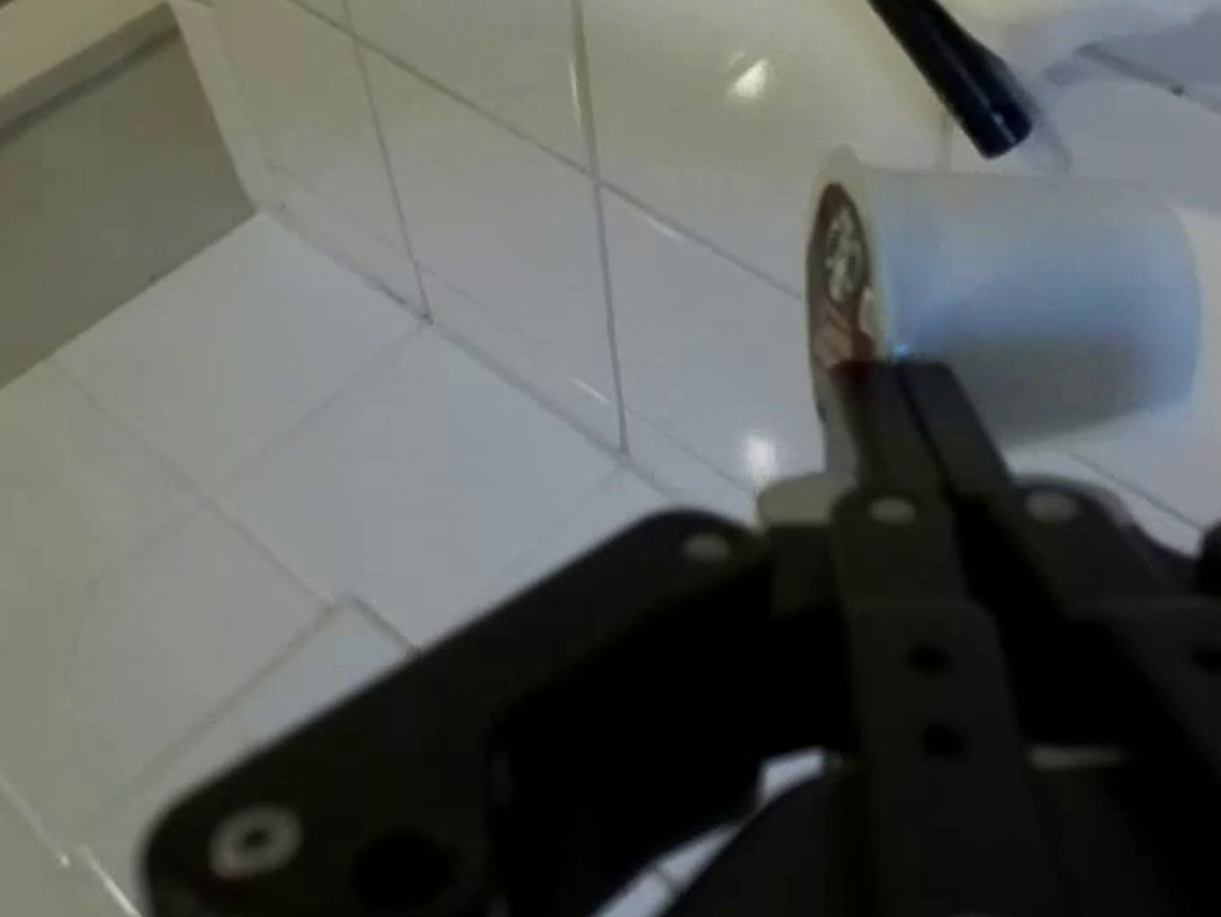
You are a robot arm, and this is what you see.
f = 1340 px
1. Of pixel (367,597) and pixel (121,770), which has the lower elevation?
pixel (367,597)
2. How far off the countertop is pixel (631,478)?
0.0 cm
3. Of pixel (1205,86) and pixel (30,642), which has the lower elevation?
pixel (1205,86)
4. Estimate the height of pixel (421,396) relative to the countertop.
2.6 cm
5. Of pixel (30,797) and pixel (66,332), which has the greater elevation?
pixel (30,797)
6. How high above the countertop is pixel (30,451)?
14.1 cm
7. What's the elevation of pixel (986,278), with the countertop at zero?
8.4 cm
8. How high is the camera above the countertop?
19.8 cm
